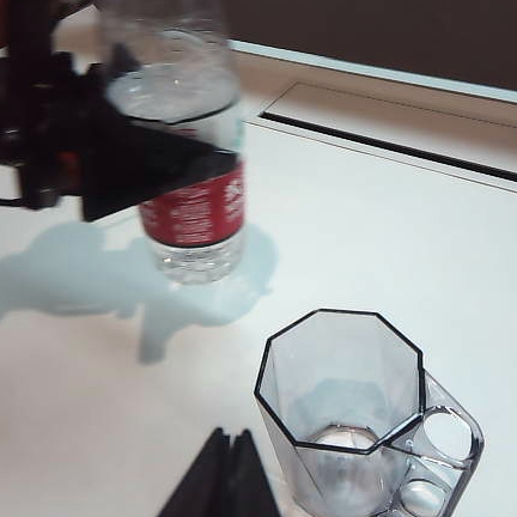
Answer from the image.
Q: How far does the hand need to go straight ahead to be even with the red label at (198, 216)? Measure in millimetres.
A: about 215 mm
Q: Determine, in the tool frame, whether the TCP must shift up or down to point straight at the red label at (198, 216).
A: down
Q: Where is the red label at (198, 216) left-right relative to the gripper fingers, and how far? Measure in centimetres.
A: 4.7 cm to the left
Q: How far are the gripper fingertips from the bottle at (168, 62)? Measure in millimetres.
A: about 213 mm
